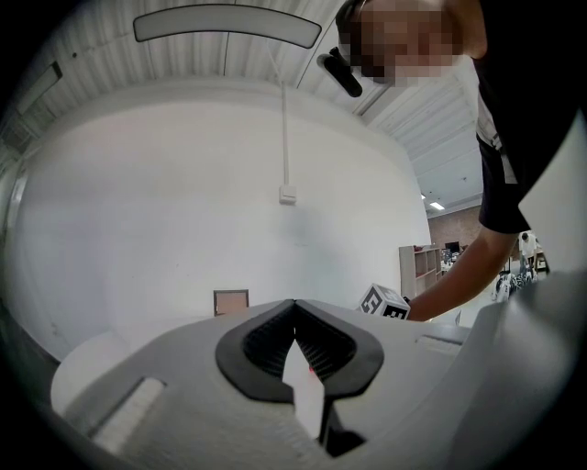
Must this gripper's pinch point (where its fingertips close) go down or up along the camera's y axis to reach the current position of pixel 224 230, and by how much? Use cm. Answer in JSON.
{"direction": "up", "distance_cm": 6.3}

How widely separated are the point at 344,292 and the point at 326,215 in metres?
0.51

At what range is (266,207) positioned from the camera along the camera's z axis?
29.17 inches

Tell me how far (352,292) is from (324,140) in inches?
47.01

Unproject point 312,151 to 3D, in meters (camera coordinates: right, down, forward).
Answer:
(0.137, -0.608, 0.944)

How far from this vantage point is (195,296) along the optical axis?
530mm

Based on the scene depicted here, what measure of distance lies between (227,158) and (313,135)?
71.8cm

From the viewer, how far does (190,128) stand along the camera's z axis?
0.65 meters

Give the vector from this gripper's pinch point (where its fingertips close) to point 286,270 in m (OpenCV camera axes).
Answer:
(-0.047, 0.145, 0.602)

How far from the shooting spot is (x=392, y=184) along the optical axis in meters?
1.29

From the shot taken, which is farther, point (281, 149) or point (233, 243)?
point (281, 149)

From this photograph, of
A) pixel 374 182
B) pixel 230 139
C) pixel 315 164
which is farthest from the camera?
pixel 374 182

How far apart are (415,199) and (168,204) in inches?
99.21

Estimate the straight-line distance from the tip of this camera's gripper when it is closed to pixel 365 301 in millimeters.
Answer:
222

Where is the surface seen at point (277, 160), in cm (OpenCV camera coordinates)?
(-10.6, -46.8, 82.3)

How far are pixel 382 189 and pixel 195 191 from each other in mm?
1500

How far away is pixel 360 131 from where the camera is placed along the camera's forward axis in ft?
4.28

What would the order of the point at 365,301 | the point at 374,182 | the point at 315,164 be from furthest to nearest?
the point at 374,182 > the point at 315,164 > the point at 365,301

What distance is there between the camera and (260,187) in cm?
74.8

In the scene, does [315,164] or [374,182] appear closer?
[315,164]

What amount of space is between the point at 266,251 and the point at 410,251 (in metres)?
1.24

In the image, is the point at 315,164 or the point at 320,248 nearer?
the point at 320,248

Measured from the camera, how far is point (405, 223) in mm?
1256

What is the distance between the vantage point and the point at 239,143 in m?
0.75

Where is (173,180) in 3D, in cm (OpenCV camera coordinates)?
(-64.8, -28.3, 57.8)

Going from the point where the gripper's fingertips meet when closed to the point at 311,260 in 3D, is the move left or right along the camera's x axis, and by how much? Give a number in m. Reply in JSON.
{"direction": "right", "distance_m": 0.091}

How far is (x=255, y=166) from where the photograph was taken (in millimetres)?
762
